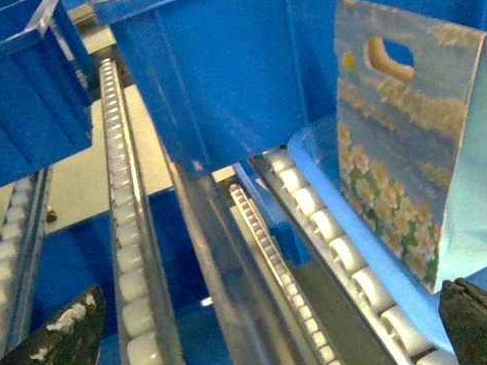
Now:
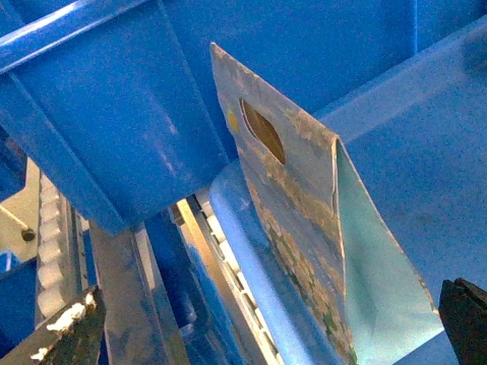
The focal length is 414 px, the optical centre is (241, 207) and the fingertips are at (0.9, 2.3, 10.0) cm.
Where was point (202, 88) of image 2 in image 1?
[299, 54]
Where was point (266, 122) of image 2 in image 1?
[397, 49]
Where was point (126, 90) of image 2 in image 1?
[238, 43]
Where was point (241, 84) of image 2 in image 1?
[374, 21]
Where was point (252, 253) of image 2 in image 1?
[334, 193]
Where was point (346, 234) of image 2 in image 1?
[467, 125]
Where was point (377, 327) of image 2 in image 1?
[455, 242]
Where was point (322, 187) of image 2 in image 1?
[457, 84]
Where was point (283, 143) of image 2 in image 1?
[416, 59]
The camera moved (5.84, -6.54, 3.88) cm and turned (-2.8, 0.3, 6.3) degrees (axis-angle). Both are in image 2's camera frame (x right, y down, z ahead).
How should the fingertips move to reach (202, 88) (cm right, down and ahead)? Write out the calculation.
Same point in image 1: (299, 54)
Lens distortion: small
With the camera's turn undone = (299, 54) rotated by (2.8, -0.3, -6.3) degrees = (279, 25)
Shift in x = 279 − 202 = 77 px
Pixels from centre = 279 − 241 = 38 px
Depth = (focal length × move right − pixels from centre × move ahead) ÷ shift = (414 × 5.84 − 38 × 3.88) ÷ 77 = (2417.76 − 147.44) ÷ 77 = 2270.32 ÷ 77 = 29.5 cm
Right of the camera = (x − centre x) × depth ÷ focal length = (202 − 241) × 29.5 ÷ 414 = -2.8 cm
Down from the camera = (y − centre y) × depth ÷ focal length = (88 − 207) × 29.5 ÷ 414 = -8.5 cm
From the fingertips = (right, down, depth) − fingertips = (-2.8, -8.5, 29.5) − (0.9, 2.3, 10.0) = (-3.7, -10.8, 19.5) cm
If I closed now, would that point be between the fingertips? no
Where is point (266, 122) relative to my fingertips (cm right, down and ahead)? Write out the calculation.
Same point in image 1: (397, 49)
Lens distortion: small
With the camera's turn undone = (397, 49) rotated by (2.8, -0.3, -6.3) degrees = (378, 9)
Shift in y = 9 − 122 = -113 px
Pixels from centre = 9 − 207 = -198 px
Depth = (focal length × move down − pixels from centre × move ahead) ÷ shift = (414 × (-6.54) − (-198) × 3.88) ÷ (-113) = (-2707.56 − (-768.24)) ÷ (-113) = -1939.32 ÷ (-113) = 17.2 cm
Right of the camera = (x − centre x) × depth ÷ focal length = (266 − 241) × 17.2 ÷ 414 = 1.0 cm
Down from the camera = (y − centre y) × depth ÷ focal length = (122 − 207) × 17.2 ÷ 414 = -3.5 cm
From the fingertips = (right, down, depth) − fingertips = (1.0, -3.5, 17.2) − (0.9, 2.3, 10.0) = (0.1, -5.8, 7.2) cm
If I closed now, would that point be between the fingertips? no
